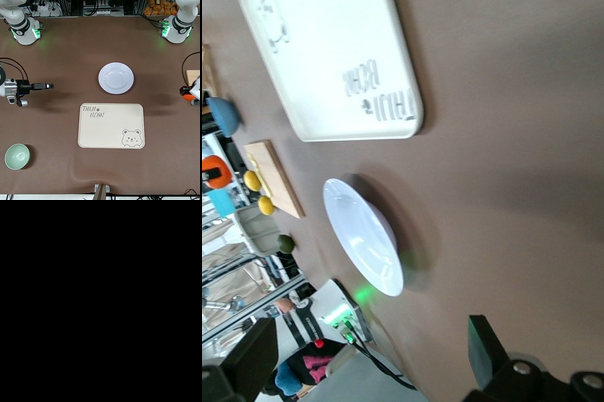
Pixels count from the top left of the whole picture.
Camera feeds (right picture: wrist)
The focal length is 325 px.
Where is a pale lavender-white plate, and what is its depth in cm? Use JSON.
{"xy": [364, 239], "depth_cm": 59.7}
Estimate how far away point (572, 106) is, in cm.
20.3
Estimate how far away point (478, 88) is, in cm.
25.4
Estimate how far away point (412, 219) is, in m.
0.44
